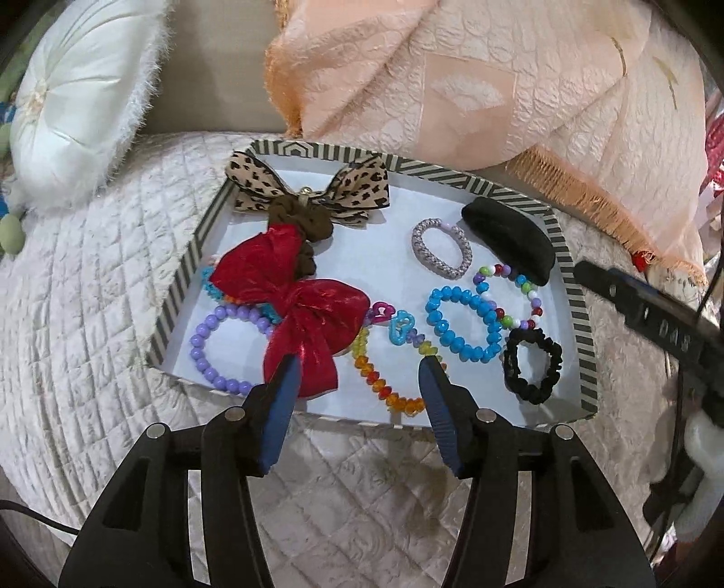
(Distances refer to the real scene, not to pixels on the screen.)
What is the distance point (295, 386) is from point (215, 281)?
0.10m

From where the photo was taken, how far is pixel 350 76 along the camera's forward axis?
0.22 meters

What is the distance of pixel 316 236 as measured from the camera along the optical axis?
0.676 feet

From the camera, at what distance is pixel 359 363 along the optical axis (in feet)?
0.59

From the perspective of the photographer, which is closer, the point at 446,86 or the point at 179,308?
the point at 179,308

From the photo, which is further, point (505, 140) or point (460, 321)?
point (505, 140)

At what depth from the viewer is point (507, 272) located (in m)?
0.23

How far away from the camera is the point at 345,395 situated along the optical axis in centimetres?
17.4

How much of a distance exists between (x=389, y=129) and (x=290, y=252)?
0.21 meters

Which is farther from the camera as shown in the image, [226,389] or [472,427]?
[226,389]

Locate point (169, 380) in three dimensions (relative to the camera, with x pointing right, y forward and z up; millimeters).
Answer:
(-136, 161, -60)

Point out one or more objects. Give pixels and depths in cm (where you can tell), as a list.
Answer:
- quilted cream bedspread (82, 317)
- striped-rim tray (571, 290): 21.2 cm
- white round cushion (77, 104)

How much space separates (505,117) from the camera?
219 millimetres

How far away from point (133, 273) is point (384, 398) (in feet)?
0.79

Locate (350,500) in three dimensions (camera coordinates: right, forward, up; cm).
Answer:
(-0.5, 14.3, -12.9)

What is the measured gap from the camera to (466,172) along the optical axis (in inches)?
12.25

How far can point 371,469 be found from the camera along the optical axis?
0.509 feet

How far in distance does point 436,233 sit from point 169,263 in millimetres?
245
